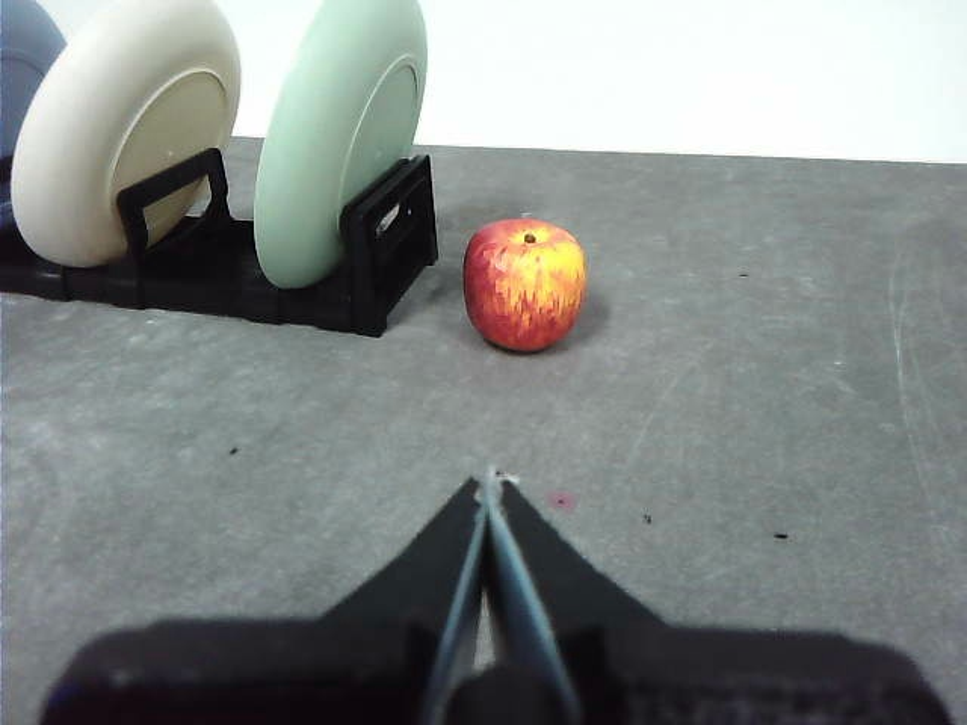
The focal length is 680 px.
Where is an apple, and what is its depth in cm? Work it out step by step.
Pixel: (525, 271)
Edge pixels: (525, 219), (525, 351)
Apparent size = 351 - 219 = 132 px
Physical size ~ 7.6 cm
Distance from the camera = focal length * physical size / apparent size = 680 * 7.6 / 132 = 39.2 cm
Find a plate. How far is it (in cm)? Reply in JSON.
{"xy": [139, 94], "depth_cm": 37.9}
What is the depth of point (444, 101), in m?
0.726
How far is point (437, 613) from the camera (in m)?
0.081
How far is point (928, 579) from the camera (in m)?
0.254
